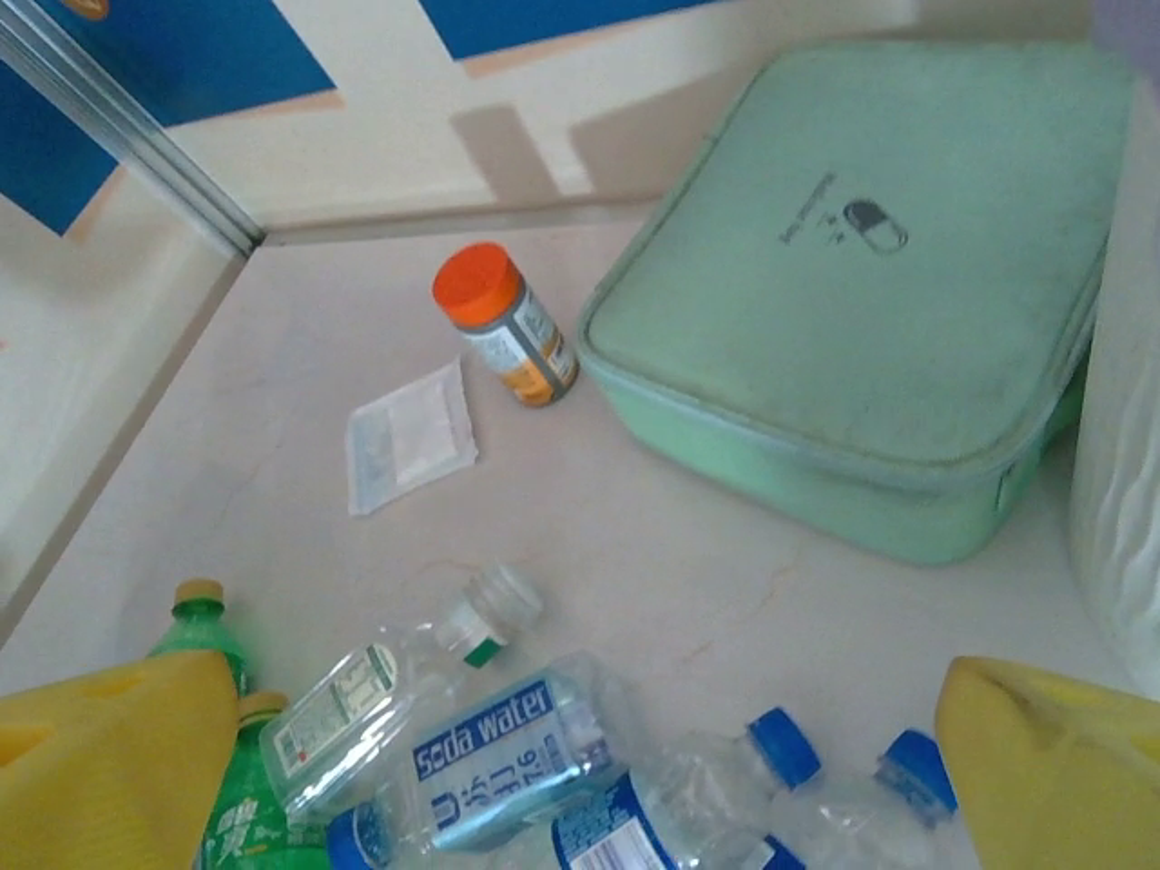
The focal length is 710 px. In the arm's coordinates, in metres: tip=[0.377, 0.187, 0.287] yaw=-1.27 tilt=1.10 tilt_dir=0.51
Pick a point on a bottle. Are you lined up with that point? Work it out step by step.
Bottle: pixel (251, 834)
Spot straight below the gripper: (810, 830)
Gap right in the image: about -0.266 m
Gap up in the image: about 0.004 m
Image right, in the arm's axes = (cos(yaw), sin(yaw)) = (cos(-1.27), sin(-1.27)) = (0.296, -0.955)
Image up, in the arm's axes = (-sin(yaw), cos(yaw)) = (0.955, 0.296)
Move = gap right * image right + gap up * image up = -0.266 * (0.296, -0.955) + 0.004 * (0.955, 0.296) = (-0.075, 0.255) m
Goal = tip + move = (0.377, 0.187) + (-0.075, 0.255) = (0.302, 0.442) m
Length of the move = sqrt((-0.075)^2 + 0.255^2) = 0.266 m
Lined up (within 0.02 m)? 0.266 >= 0.02, so no
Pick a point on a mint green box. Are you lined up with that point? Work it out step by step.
Mint green box: pixel (843, 325)
Spot straight below the gripper: (810, 830)
Gap right in the image: about 0.054 m
Gap up in the image: about 0.197 m
Image right, in the arm's axes = (cos(yaw), sin(yaw)) = (cos(-1.27), sin(-1.27)) = (0.296, -0.955)
Image up, in the arm's axes = (-sin(yaw), cos(yaw)) = (0.955, 0.296)
Move = gap right * image right + gap up * image up = 0.054 * (0.296, -0.955) + 0.197 * (0.955, 0.296) = (0.204, 0.007) m
Goal = tip + move = (0.377, 0.187) + (0.204, 0.007) = (0.581, 0.194) m
Length of the move = sqrt(0.204^2 + 0.007^2) = 0.204 m
Lined up (within 0.02 m)? 0.204 >= 0.02, so no
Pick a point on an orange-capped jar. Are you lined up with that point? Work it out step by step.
Orange-capped jar: pixel (481, 290)
Spot straight below the gripper: (810, 830)
Gap right in the image: about -0.129 m
Gap up in the image: about 0.270 m
Image right, in the arm's axes = (cos(yaw), sin(yaw)) = (cos(-1.27), sin(-1.27)) = (0.296, -0.955)
Image up, in the arm's axes = (-sin(yaw), cos(yaw)) = (0.955, 0.296)
Move = gap right * image right + gap up * image up = -0.129 * (0.296, -0.955) + 0.270 * (0.955, 0.296) = (0.220, 0.203) m
Goal = tip + move = (0.377, 0.187) + (0.220, 0.203) = (0.597, 0.390) m
Length of the move = sqrt(0.220^2 + 0.203^2) = 0.299 m
Lined up (within 0.02 m)? 0.299 >= 0.02, so no
